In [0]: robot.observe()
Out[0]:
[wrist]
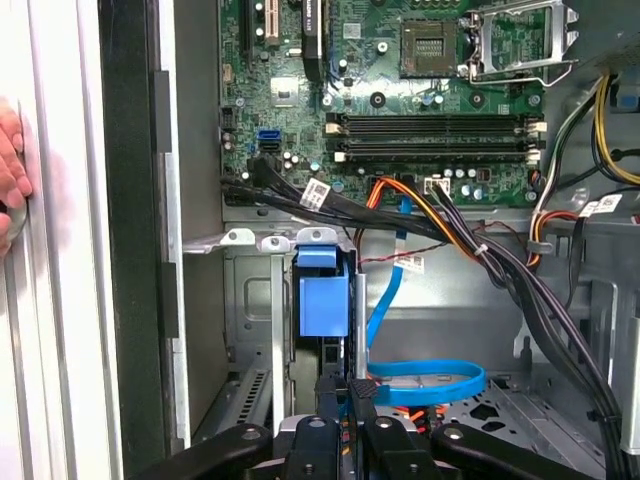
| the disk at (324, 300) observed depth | 17.3 cm |
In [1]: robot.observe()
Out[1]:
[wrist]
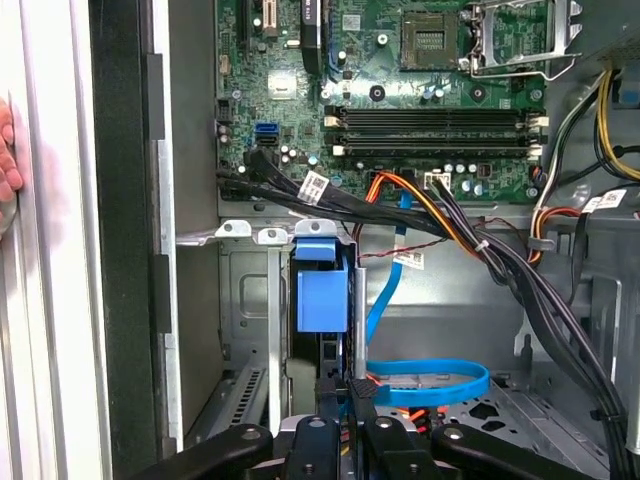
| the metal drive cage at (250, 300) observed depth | 32.6 cm |
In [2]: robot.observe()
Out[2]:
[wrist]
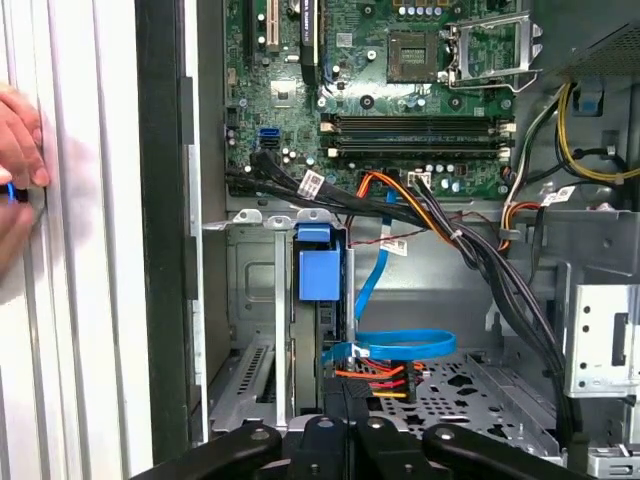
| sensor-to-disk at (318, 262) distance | 20.7 cm |
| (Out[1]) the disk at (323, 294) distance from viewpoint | 16.7 cm |
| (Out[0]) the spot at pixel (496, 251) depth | 25.4 cm |
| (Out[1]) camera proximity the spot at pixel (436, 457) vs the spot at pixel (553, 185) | the spot at pixel (436, 457) |
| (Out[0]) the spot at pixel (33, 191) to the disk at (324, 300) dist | 29.7 cm |
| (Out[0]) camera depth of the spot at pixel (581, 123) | 30.4 cm |
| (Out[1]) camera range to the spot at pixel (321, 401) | 14.0 cm |
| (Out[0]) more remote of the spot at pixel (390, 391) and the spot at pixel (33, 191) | the spot at pixel (33, 191) |
